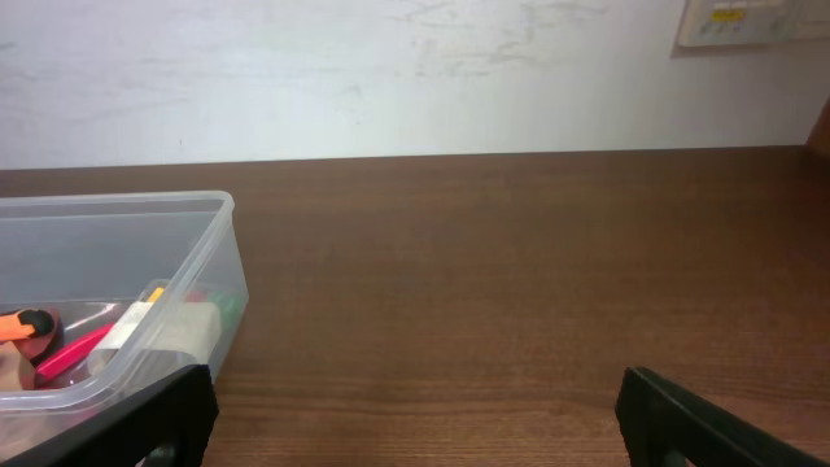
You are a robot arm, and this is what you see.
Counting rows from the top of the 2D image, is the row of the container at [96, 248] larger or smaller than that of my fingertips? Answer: smaller
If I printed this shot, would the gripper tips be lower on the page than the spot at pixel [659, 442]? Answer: no
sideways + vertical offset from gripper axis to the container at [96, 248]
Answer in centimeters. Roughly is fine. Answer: 26 centimeters left, then 9 centimeters down
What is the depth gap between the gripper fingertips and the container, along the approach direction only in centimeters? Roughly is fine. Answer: 24 centimeters
